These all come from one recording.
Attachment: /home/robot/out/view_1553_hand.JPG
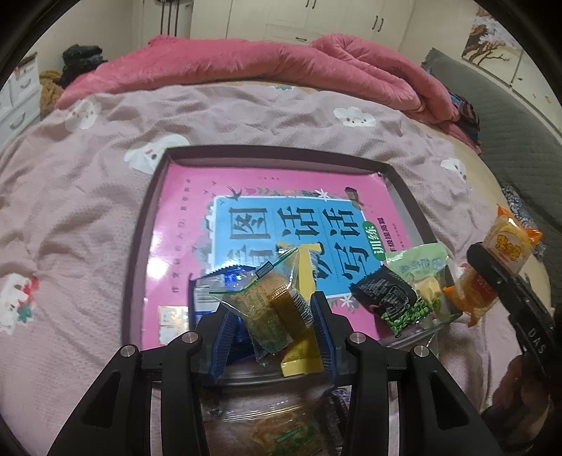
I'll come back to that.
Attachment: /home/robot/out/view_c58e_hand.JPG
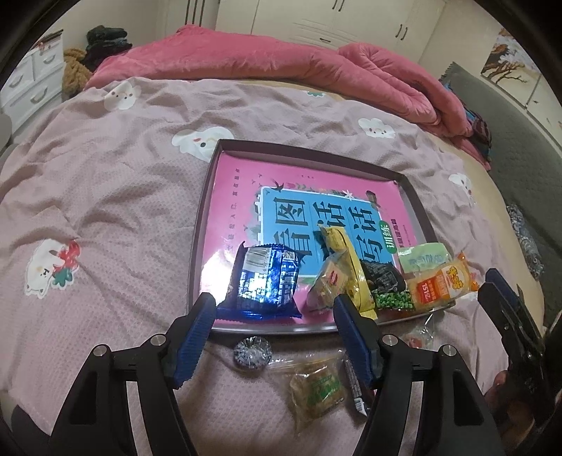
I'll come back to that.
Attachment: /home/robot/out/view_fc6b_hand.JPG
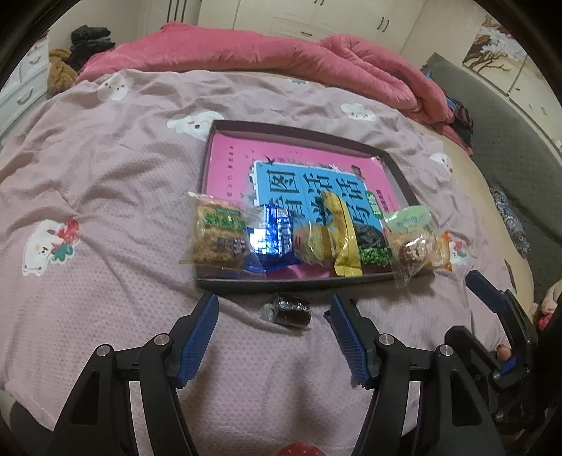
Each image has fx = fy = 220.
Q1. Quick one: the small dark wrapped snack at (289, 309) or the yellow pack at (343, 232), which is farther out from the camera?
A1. yellow pack

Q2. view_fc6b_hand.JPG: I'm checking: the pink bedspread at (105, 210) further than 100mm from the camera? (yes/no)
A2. yes

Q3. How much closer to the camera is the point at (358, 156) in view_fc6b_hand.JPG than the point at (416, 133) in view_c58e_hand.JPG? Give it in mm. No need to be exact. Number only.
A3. 87

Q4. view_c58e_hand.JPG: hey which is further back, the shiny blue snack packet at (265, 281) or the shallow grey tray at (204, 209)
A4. shallow grey tray

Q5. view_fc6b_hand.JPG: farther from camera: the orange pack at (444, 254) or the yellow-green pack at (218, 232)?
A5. orange pack

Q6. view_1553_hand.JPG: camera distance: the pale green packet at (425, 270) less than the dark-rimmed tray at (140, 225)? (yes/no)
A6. no

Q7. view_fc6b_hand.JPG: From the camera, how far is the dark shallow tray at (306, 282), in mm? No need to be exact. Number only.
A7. 174

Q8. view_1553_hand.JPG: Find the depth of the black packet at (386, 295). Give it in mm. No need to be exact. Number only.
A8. 165

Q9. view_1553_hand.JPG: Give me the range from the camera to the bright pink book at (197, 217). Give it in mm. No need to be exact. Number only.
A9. 198

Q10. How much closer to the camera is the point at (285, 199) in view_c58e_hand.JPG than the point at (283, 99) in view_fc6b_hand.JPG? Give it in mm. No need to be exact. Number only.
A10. 104

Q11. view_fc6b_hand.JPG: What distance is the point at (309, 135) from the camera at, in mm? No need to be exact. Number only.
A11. 303

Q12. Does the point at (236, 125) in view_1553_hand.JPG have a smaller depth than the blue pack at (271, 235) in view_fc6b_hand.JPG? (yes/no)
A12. no

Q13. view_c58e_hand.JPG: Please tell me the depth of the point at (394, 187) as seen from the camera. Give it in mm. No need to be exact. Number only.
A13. 314

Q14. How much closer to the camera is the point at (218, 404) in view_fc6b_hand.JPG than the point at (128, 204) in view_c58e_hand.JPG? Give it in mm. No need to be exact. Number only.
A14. 74

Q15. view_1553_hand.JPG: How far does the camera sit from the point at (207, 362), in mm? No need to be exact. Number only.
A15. 69

